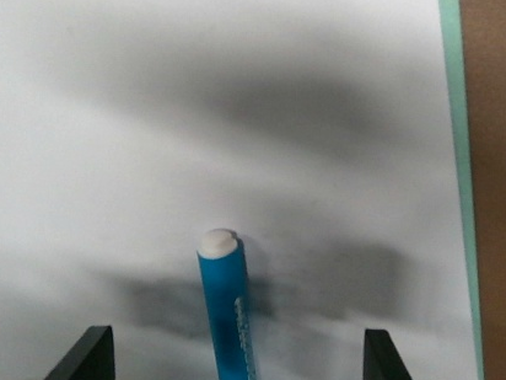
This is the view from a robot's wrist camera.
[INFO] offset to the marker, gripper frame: Left: 1 cm / down: 1 cm / forward: 2 cm
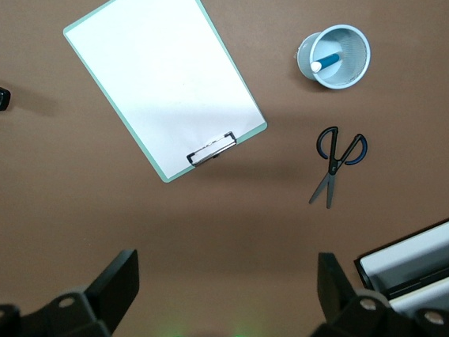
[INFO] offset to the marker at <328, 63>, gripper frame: Right: 15 cm / up: 16 cm / forward: 37 cm
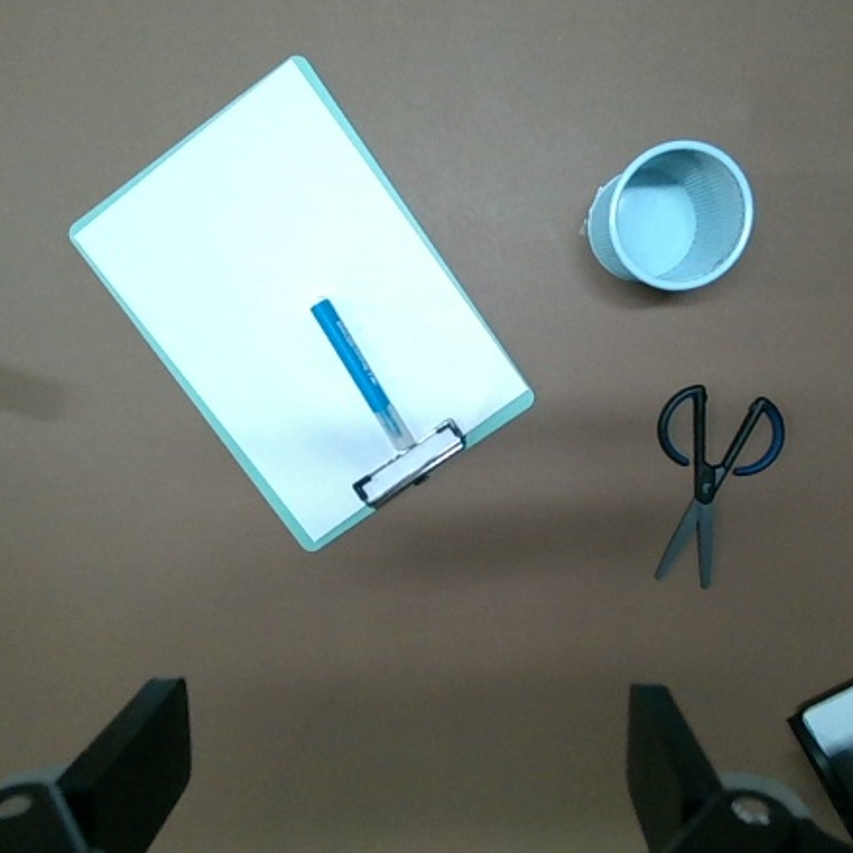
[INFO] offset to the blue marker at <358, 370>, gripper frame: Left: 7 cm / up: 6 cm / forward: 41 cm
